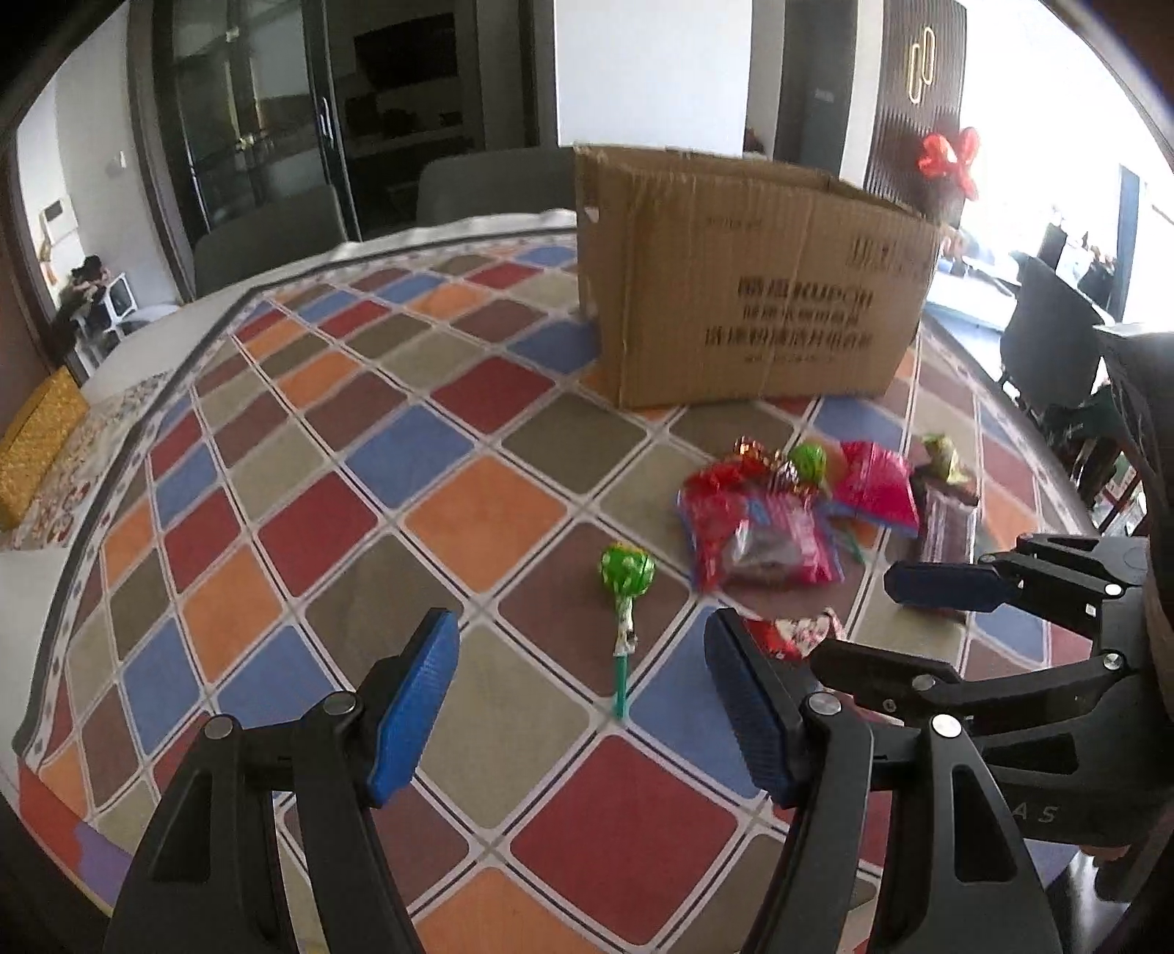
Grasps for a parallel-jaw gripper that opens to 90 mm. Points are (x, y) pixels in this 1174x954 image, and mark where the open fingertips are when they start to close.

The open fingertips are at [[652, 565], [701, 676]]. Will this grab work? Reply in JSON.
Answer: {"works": false, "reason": "slips"}

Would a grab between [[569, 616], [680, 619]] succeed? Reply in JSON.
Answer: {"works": true}

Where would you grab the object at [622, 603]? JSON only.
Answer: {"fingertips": [[555, 600], [696, 596]]}

